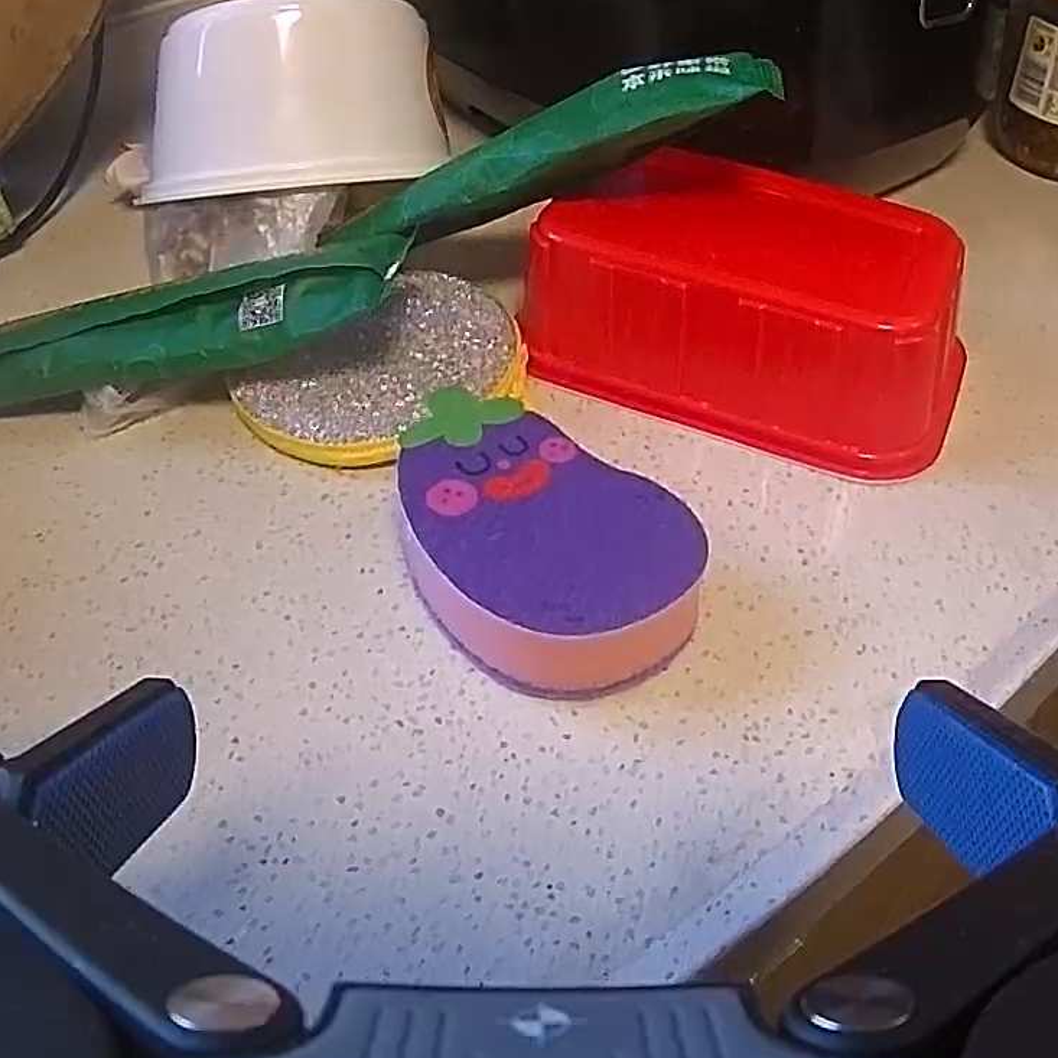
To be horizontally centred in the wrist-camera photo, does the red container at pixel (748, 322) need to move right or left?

left

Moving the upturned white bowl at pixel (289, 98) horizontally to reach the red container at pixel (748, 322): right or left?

right

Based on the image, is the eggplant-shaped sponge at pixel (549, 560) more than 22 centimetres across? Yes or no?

no

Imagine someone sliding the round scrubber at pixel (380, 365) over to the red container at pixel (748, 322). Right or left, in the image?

right

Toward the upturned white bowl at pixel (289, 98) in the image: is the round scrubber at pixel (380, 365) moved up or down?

up

